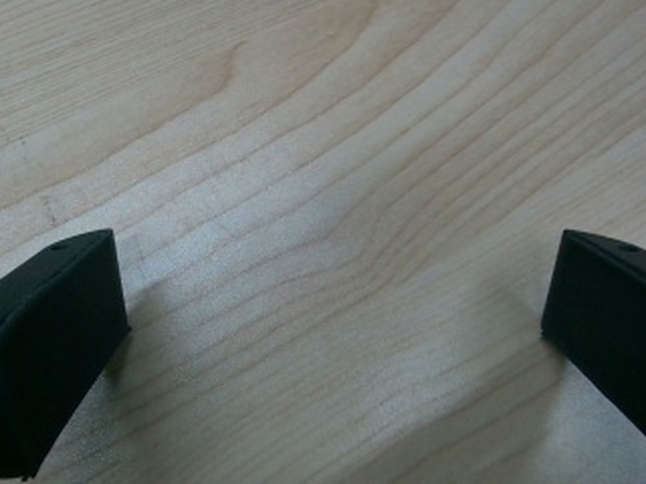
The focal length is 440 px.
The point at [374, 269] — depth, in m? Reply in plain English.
It's 0.104 m away.
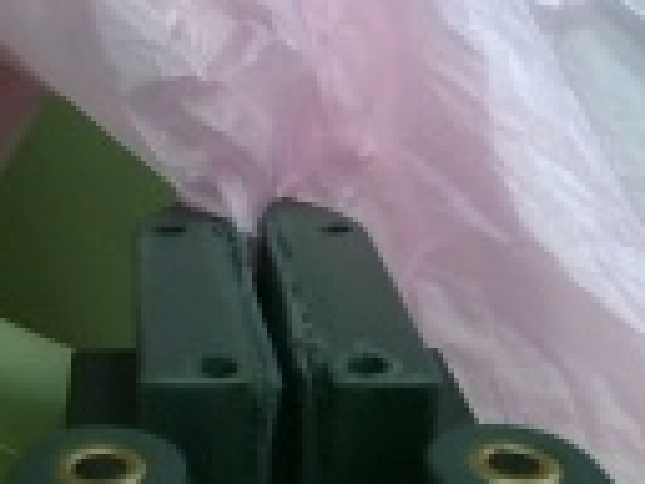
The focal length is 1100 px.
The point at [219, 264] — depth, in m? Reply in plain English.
It's 0.095 m away.
